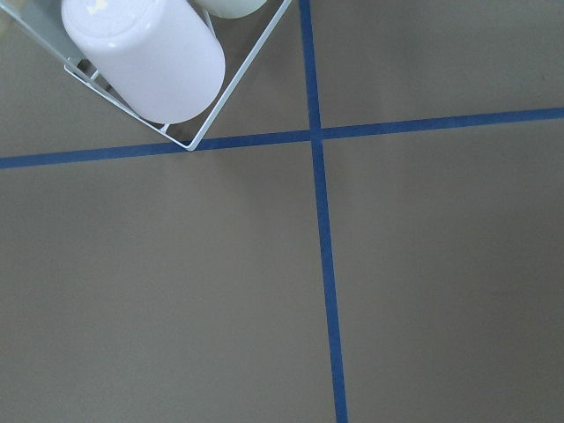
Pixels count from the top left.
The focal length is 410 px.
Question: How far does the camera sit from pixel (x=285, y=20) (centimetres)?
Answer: Close to 38.5 cm.

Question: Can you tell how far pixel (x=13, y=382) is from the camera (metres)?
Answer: I'd say 0.370 m.

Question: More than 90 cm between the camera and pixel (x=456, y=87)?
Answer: nope

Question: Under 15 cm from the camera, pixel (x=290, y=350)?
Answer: nope

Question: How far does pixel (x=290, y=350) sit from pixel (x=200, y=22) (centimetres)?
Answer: 27.1 cm

